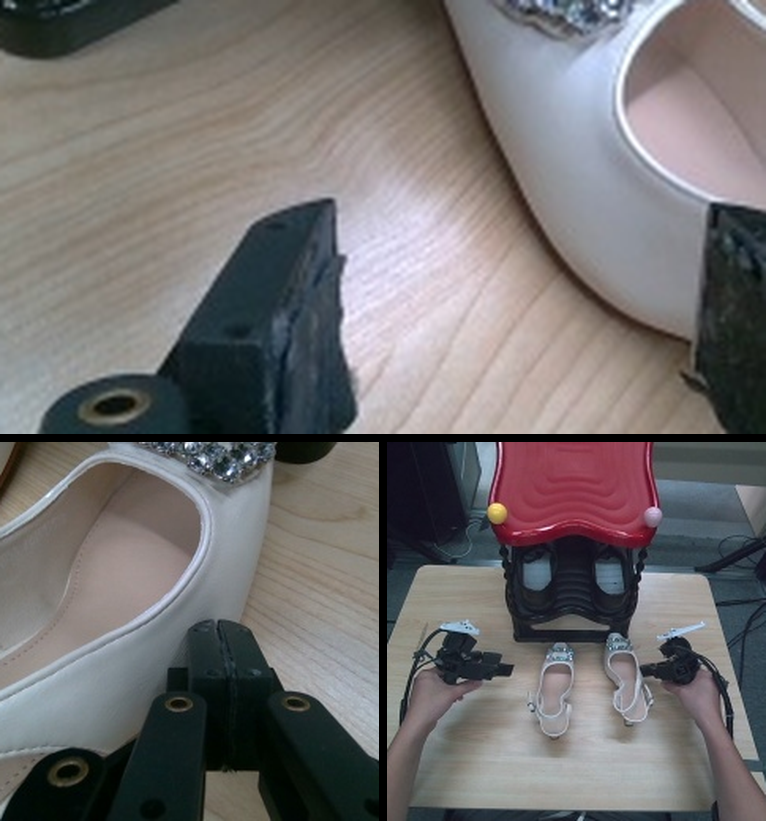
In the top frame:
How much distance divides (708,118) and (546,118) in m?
0.07

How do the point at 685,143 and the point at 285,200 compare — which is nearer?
the point at 285,200

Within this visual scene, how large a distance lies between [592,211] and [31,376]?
0.387ft

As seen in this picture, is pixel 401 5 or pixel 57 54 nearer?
pixel 57 54

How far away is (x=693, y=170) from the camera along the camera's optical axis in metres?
0.22

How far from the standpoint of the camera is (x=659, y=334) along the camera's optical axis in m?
0.20

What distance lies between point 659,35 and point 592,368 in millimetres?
92

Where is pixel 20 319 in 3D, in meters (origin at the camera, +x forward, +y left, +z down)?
(0.156, 0.067, 0.019)

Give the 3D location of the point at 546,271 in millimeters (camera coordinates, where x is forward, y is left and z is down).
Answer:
(196, -40, 13)

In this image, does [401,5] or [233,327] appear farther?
[401,5]

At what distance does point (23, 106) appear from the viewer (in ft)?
0.58

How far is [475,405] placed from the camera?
0.17 m

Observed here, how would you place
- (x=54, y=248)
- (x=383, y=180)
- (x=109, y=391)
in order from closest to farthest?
1. (x=109, y=391)
2. (x=54, y=248)
3. (x=383, y=180)

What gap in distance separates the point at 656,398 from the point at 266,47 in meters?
0.13

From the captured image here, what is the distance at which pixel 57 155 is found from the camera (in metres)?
0.17

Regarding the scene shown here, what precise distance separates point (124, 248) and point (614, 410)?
0.372 ft

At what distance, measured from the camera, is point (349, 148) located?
0.20 metres

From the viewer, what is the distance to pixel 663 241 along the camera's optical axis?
0.558 feet

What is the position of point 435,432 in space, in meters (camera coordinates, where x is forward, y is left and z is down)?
(0.168, -0.011, 0.045)

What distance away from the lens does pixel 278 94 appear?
19.7cm

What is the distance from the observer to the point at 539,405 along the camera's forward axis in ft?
0.58

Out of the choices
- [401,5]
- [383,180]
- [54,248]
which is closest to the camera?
[54,248]

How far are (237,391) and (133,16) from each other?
139 mm
